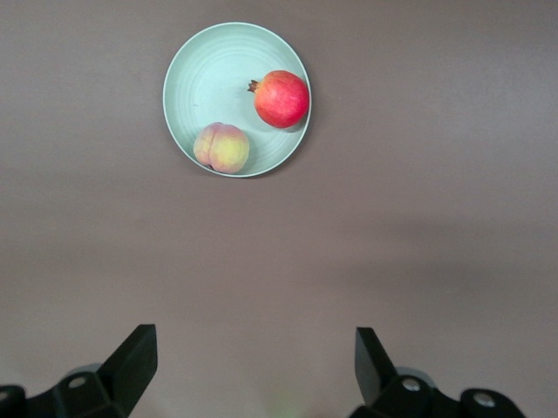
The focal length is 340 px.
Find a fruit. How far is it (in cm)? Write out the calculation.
Position in the image: (282, 99)
Edge pixels: (269, 72), (293, 124)
Size in the image = sqrt((293 - 269)^2 + (124 - 72)^2) = 57 px
Physical size: about 7.9 cm
Depth = focal length * physical size / size in the image = 340 * 7.9 / 57 = 47.1 cm
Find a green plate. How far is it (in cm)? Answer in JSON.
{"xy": [212, 70], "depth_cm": 52.5}
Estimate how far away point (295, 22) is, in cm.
50.9
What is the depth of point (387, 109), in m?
0.528
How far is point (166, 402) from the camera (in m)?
0.661
